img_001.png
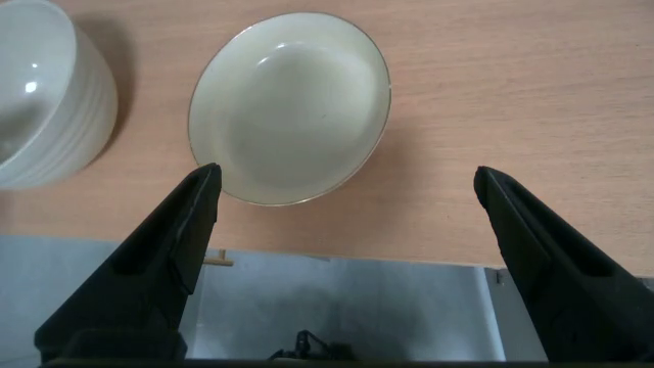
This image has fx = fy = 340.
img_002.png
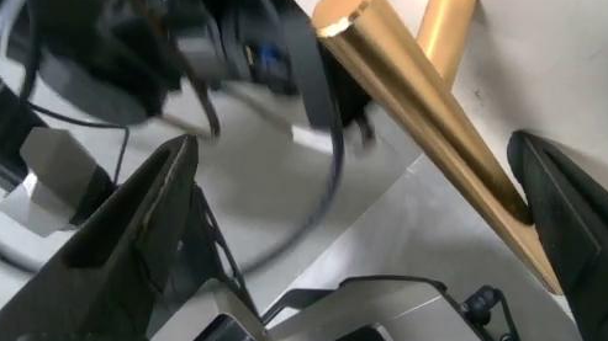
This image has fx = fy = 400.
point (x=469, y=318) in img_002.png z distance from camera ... 0.624 metres
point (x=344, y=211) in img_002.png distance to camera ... 0.954 metres
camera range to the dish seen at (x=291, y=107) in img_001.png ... 0.260 metres
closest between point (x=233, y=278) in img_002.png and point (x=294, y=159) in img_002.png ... point (x=233, y=278) in img_002.png
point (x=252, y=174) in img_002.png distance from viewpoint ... 0.805 metres
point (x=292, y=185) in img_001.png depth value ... 0.234 metres
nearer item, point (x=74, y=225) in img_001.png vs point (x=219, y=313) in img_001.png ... point (x=74, y=225) in img_001.png
